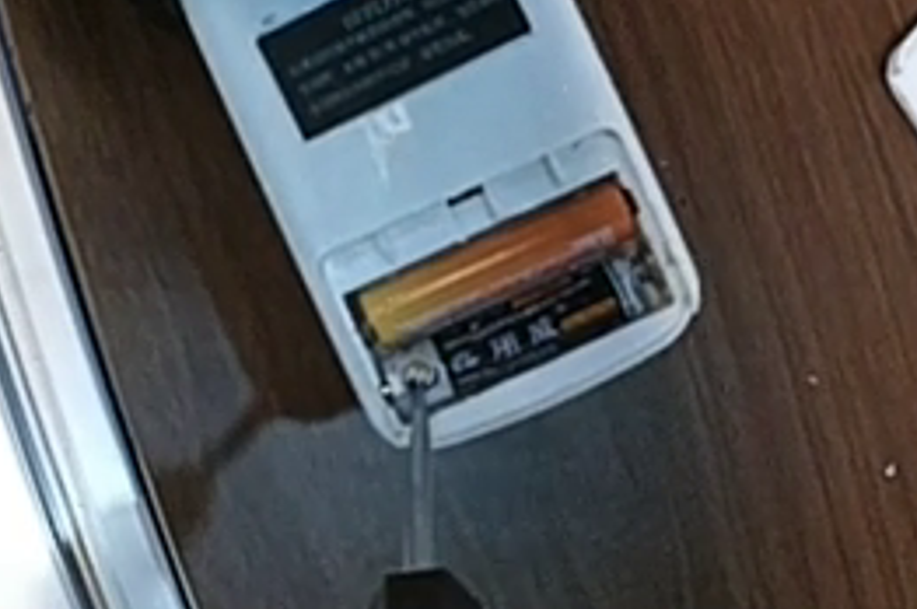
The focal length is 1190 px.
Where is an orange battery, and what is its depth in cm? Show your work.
Location: (579, 232)
Endpoints: (366, 323), (633, 207)
Apparent span = sqrt((633 - 366)^2 + (323 - 207)^2) = 291 px
Physical span: about 4.3 cm
Depth = focal length * physical span / apparent span = 1190 * 4.3 / 291 = 17.6 cm
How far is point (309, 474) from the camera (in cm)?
22.4
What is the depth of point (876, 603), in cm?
25.2
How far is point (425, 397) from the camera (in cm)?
17.9
